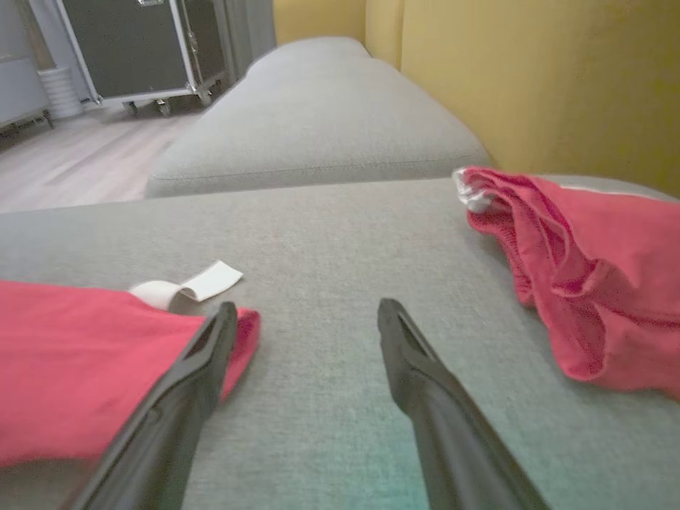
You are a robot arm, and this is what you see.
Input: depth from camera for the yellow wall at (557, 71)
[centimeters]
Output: ~45.8 cm.
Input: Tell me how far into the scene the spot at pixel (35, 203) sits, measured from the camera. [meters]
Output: ~1.295 m.
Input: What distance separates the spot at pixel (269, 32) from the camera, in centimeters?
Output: ~312.1 cm.
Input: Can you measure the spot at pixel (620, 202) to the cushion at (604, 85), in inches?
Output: ~13.6 in.
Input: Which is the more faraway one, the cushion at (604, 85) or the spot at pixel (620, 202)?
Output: The cushion at (604, 85).
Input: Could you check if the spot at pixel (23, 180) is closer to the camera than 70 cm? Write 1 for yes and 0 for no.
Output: 0
